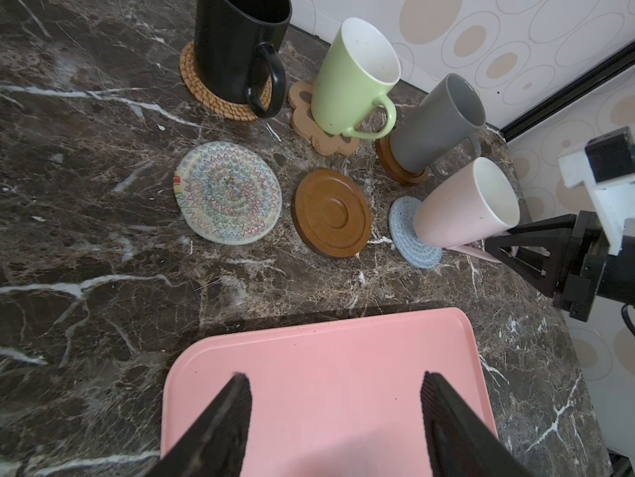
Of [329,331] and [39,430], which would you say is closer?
[39,430]

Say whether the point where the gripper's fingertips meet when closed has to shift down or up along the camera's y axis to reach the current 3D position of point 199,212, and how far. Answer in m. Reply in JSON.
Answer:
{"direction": "up", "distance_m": 0.074}

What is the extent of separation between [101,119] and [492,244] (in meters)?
0.413

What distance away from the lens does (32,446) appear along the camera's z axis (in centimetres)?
18.0

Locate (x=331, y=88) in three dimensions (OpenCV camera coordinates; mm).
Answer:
(17, -163, 312)

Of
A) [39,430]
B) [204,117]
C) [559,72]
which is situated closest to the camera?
[39,430]

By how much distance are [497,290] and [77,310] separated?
0.554m

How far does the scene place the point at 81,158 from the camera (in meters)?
0.239

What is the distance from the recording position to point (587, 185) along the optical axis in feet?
0.685

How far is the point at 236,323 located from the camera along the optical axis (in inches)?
9.94

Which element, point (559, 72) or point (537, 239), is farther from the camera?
point (559, 72)

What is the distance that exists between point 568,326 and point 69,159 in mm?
900

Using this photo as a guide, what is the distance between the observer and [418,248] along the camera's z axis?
38.4 cm

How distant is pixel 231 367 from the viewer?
0.237m

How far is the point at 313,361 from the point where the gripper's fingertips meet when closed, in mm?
188

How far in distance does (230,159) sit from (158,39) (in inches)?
5.90

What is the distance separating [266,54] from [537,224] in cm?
32.3

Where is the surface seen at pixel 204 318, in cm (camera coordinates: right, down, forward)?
(-9.8, 6.6, 24.3)

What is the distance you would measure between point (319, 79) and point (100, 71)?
0.218 metres

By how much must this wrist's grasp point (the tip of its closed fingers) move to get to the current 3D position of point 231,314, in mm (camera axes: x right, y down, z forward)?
(-85, 15, 159)

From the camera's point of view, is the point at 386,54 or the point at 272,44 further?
the point at 386,54

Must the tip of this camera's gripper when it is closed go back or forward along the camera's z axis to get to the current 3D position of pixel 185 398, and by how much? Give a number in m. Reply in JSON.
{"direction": "forward", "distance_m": 0.123}

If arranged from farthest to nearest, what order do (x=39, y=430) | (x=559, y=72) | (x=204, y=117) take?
(x=559, y=72) > (x=204, y=117) > (x=39, y=430)

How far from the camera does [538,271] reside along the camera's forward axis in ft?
0.869

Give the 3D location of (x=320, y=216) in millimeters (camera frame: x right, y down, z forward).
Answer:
(5, -25, 322)

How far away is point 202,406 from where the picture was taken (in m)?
0.220

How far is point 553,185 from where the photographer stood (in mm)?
625
